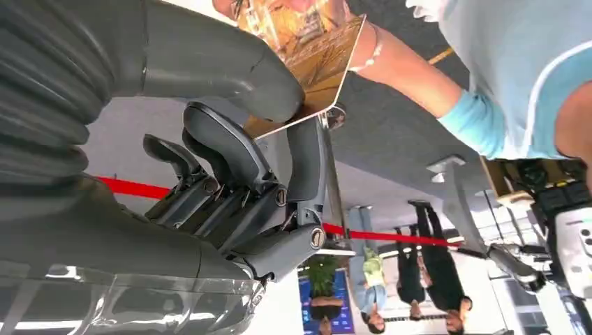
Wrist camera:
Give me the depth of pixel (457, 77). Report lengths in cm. 204.3 centimetres.
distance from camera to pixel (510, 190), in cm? 209.8 centimetres.
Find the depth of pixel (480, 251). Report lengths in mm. 2840 millimetres.
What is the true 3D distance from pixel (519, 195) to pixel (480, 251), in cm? 108.8 centimetres.
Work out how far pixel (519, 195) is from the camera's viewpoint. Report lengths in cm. 198.0 centimetres.
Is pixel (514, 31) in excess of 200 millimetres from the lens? Yes.
